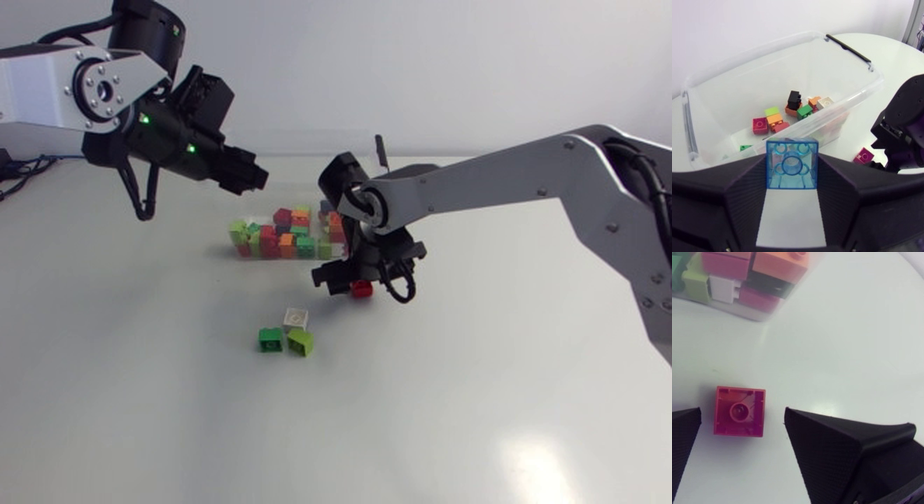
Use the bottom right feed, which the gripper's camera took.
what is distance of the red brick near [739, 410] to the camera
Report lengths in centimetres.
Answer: 10.5 cm
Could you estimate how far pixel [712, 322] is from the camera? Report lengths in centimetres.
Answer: 12.5 cm
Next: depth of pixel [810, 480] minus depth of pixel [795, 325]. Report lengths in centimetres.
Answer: -7.3 cm
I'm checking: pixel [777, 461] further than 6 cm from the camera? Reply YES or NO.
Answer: YES
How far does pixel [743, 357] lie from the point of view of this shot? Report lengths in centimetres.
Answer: 13.1 cm
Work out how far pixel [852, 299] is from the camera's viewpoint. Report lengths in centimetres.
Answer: 19.5 cm
